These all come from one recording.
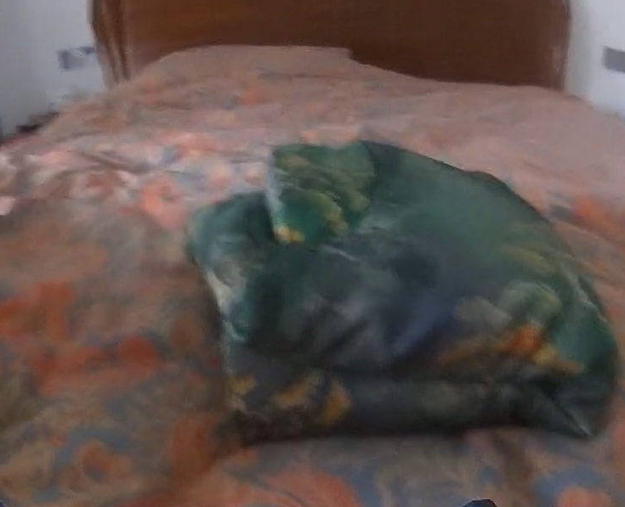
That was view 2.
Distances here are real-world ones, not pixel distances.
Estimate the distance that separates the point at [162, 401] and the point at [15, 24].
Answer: 90.8 in
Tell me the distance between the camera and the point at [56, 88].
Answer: 80.9 in
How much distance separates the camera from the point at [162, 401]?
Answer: 12.2 in
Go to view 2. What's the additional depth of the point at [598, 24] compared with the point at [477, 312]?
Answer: 61.8 in
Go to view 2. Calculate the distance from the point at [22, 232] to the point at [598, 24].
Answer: 89.2 in
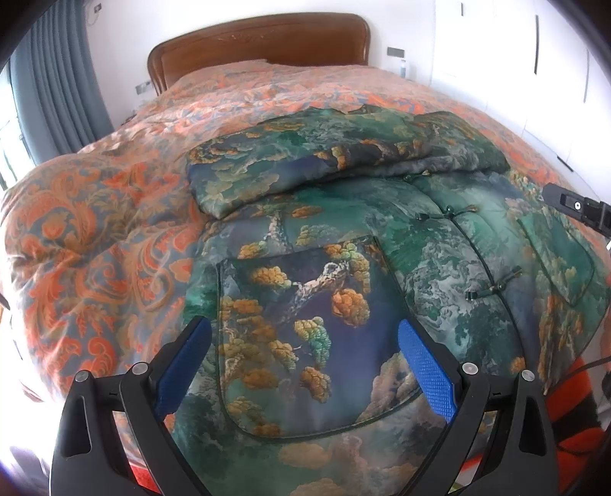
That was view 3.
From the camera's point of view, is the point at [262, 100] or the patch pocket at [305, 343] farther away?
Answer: the point at [262, 100]
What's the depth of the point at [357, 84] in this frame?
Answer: 34.2 in
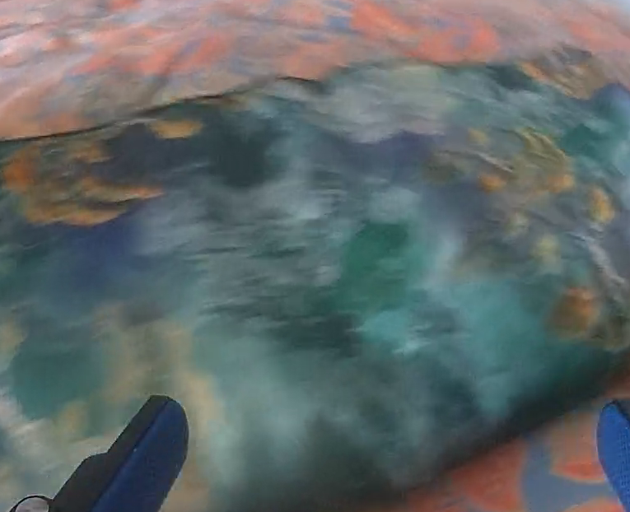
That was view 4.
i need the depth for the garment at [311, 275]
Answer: 8.8 in
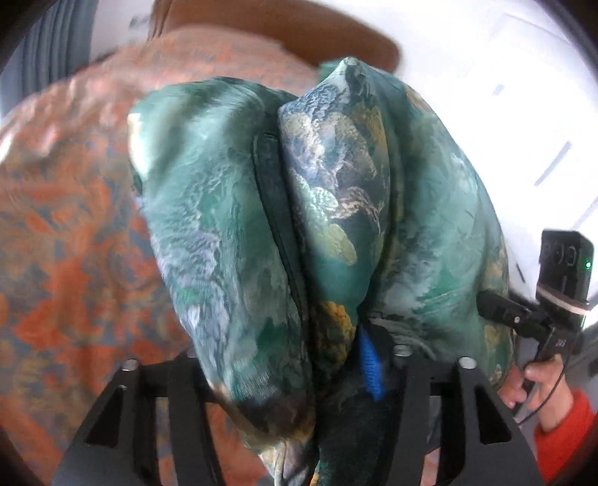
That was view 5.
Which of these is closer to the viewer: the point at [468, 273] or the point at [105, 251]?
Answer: the point at [468, 273]
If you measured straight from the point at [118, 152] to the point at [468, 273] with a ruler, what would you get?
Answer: 16.7 in
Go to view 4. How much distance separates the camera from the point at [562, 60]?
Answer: 14.8 in
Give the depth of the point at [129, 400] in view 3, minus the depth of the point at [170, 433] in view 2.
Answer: -9.6 in
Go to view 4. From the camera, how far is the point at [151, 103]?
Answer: 16.1 in
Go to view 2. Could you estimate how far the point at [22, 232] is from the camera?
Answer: 21.4 in
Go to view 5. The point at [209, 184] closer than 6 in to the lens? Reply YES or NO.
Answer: YES
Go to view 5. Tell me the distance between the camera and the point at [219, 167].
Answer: 2.7 in
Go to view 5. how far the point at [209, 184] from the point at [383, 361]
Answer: 3.4 in
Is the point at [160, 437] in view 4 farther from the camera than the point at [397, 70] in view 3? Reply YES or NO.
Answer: NO
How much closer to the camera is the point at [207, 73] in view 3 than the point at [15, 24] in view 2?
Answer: 29.0 in
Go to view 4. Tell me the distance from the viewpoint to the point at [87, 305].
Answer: 8.4 in
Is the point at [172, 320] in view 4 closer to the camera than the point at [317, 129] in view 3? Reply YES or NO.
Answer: YES
